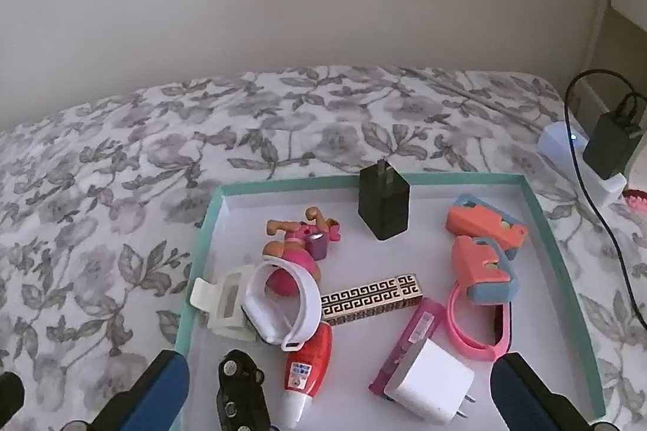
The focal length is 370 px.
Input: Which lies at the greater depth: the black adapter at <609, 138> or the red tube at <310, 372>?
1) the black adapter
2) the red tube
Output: 1
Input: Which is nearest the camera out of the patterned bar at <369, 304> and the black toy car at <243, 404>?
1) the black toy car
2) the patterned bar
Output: 1
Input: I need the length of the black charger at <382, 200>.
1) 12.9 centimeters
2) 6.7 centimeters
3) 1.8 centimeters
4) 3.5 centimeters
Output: 2
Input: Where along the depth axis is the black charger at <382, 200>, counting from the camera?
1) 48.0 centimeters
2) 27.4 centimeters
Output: 2
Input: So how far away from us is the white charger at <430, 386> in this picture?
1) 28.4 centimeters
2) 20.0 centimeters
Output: 2
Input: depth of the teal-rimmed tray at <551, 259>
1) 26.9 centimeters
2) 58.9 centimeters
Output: 1
